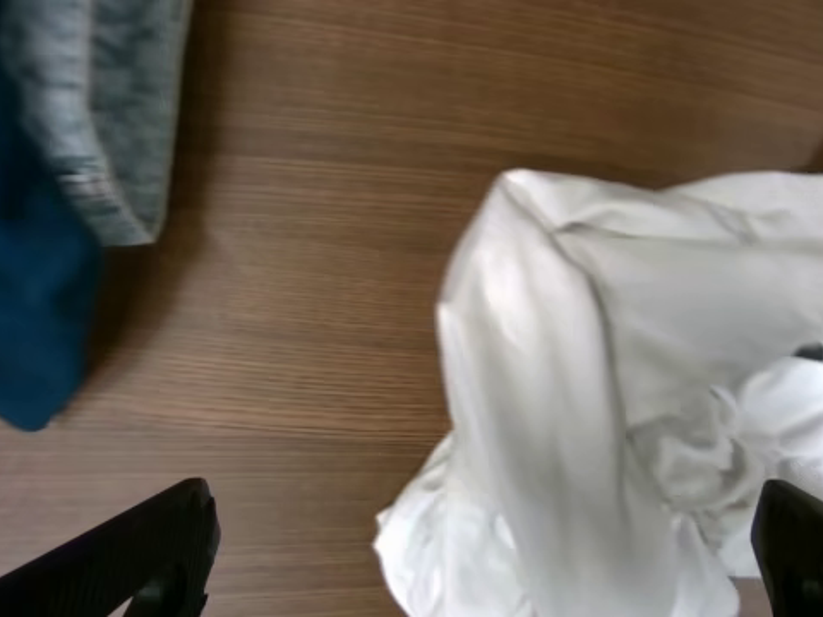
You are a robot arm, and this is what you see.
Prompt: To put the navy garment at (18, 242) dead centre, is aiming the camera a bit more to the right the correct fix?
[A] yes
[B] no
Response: [B]

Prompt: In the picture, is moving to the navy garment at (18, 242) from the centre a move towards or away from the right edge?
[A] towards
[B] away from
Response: [B]

